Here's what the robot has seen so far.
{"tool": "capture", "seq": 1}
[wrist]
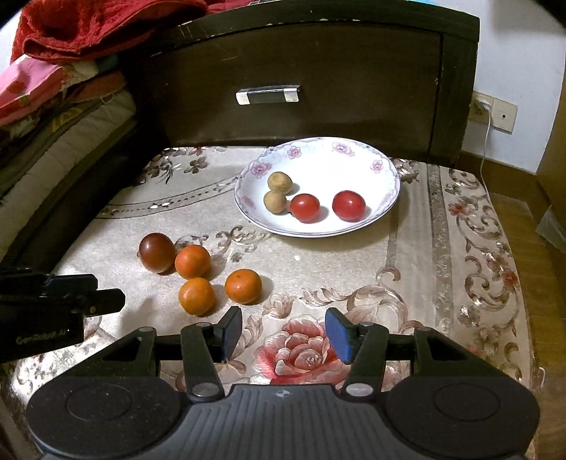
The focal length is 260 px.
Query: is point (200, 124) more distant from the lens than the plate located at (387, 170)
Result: Yes
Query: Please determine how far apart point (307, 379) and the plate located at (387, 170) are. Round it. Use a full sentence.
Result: Between point (307, 379) and the plate located at (387, 170), the distance is 23 centimetres.
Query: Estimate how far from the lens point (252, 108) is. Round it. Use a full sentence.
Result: The estimated depth of point (252, 108) from the camera is 34 centimetres.
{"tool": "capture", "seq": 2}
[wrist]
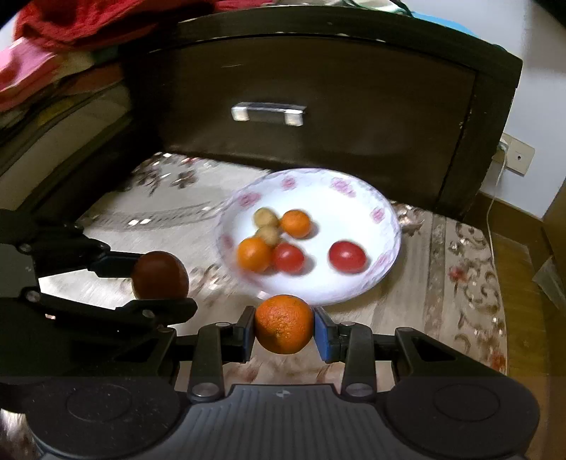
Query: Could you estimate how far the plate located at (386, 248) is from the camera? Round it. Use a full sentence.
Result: The depth of the plate located at (386, 248) is 23 centimetres.
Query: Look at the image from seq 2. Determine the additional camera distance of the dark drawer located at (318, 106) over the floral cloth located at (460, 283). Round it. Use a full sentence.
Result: The distance from the camera to the dark drawer located at (318, 106) exceeds that to the floral cloth located at (460, 283) by 4 centimetres.
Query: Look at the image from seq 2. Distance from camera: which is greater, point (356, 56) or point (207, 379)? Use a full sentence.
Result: Measured from the camera, the farther of point (356, 56) and point (207, 379) is point (356, 56).
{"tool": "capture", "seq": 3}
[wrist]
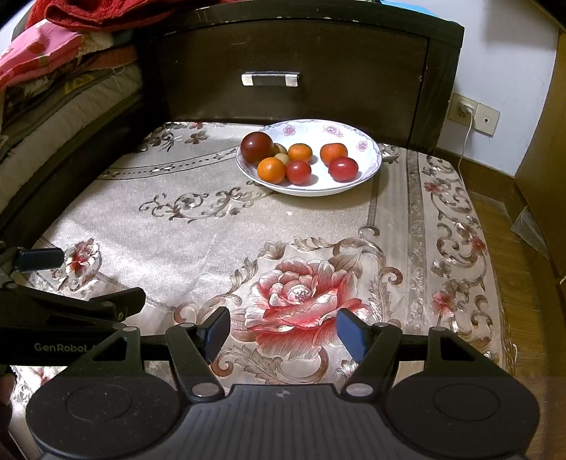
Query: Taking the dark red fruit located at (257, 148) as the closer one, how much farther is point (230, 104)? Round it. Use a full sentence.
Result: The camera's distance to point (230, 104) is greater than its distance to the dark red fruit located at (257, 148) by 11 centimetres.
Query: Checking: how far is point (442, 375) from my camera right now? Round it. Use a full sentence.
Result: Point (442, 375) appears at a camera distance of 5 centimetres.
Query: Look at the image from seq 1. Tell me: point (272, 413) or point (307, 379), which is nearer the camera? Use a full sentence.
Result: From the camera's viewpoint, the closer of point (272, 413) and point (307, 379) is point (272, 413).
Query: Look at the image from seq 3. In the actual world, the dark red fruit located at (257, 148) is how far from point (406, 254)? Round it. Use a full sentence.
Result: Between the dark red fruit located at (257, 148) and point (406, 254), the distance is 20 centimetres.
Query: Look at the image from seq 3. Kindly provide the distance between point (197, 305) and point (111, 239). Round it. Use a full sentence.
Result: Point (197, 305) and point (111, 239) are 15 centimetres apart.
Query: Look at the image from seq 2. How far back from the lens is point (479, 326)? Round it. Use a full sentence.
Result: Relative to the camera, point (479, 326) sits at a depth of 19 centimetres.
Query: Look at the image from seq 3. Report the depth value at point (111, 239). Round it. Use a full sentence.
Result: The scene depth at point (111, 239) is 26 centimetres.
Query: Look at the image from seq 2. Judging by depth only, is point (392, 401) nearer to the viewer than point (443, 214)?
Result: Yes
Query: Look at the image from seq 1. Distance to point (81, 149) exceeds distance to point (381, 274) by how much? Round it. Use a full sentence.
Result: The additional distance from the camera to point (81, 149), beyond point (381, 274), is 9 centimetres.
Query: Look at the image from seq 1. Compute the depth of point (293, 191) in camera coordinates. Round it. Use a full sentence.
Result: The distance between the lens and point (293, 191) is 30 centimetres.
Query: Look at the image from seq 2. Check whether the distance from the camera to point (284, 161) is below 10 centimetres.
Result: No
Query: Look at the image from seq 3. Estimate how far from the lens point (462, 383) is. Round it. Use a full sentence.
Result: Point (462, 383) appears at a camera distance of 5 centimetres.
